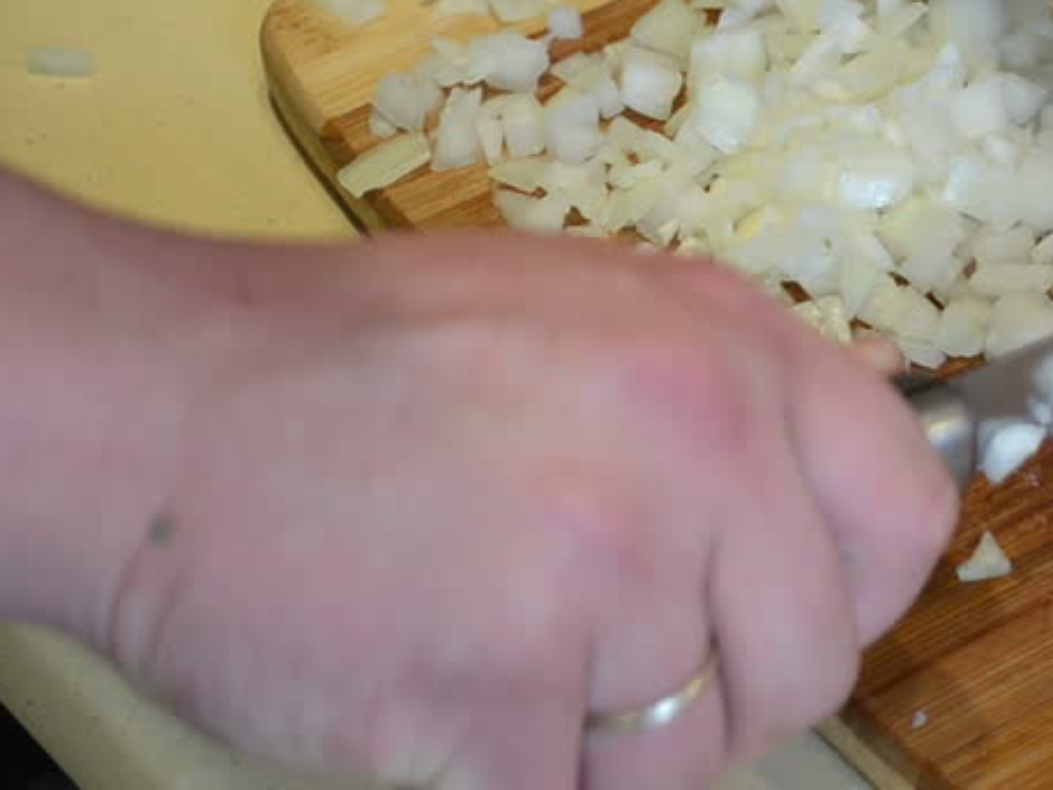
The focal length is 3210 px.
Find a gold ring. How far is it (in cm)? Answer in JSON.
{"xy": [660, 705], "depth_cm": 48.7}
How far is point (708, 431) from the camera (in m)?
0.481
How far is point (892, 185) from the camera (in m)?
0.676
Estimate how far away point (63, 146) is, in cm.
71.5
